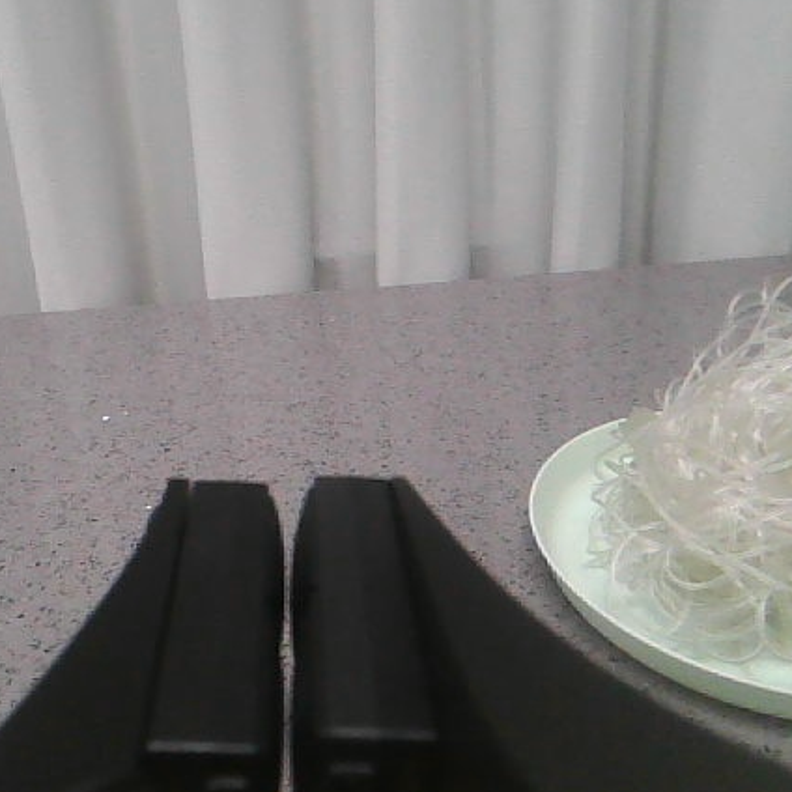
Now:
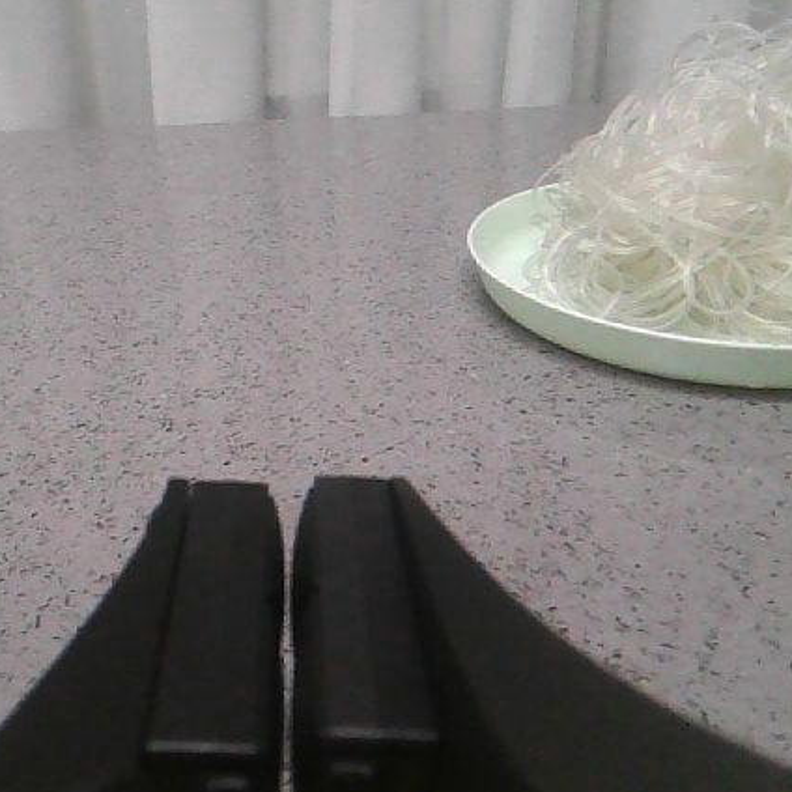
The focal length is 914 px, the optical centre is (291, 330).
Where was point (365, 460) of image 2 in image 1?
out of view
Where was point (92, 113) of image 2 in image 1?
[146, 286]
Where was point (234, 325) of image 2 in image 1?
hidden
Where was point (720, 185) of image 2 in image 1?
[787, 509]
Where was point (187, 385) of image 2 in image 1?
hidden
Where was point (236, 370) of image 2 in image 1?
hidden
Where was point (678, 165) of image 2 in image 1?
[743, 482]
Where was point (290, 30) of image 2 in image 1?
[336, 202]
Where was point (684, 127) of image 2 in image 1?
[746, 435]
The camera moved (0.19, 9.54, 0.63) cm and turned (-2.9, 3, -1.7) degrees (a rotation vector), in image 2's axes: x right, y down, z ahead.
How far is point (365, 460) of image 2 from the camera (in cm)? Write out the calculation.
Same point in image 1: out of view, so can't triangulate
Depth by eye ~ 27.3 cm
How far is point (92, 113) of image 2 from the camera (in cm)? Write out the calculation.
Same point in image 1: (146, 286)
Lens distortion: small
Without the rotation = (146, 286) rotated by (2.9, -3, 1.7) degrees = (98, 234)
Disparity in y = 234 - 113 = 121 px
Pixels from centre = 234 - 330 = -96 px
Depth = (focal length * move down - pixels from centre * move ahead) / disparity = (914 * 9.54 - (-96) * 0.63) / 121 = (8719.56 - (-60.48)) / 121 = 8780.04 / 121 = 72.6 cm
